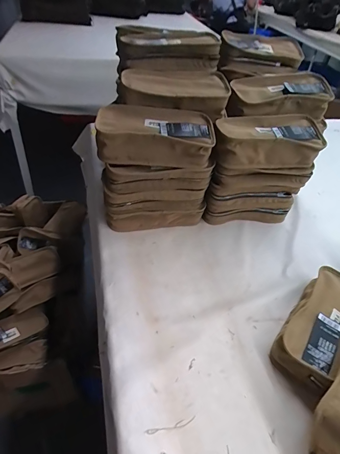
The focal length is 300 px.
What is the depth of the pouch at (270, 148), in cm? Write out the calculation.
Opposite edges: (215, 147), (326, 143)
Real size ≈ 19.8 cm
Size in pixels = sqrt((326 - 215)^2 + (147 - 143)^2) = 111 px
Distance = focal length * real size / size in pixels = 300 * 19.8 / 111 = 53.5 cm
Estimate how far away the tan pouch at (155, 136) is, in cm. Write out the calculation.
Opposite edges: (95, 134), (215, 139)
Real size ≈ 20.0 cm
Size in pixels = sqrt((215 - 95)^2 + (139 - 134)^2) = 120 px
Distance = focal length * real size / size in pixels = 300 * 20.0 / 120 = 50.0 cm
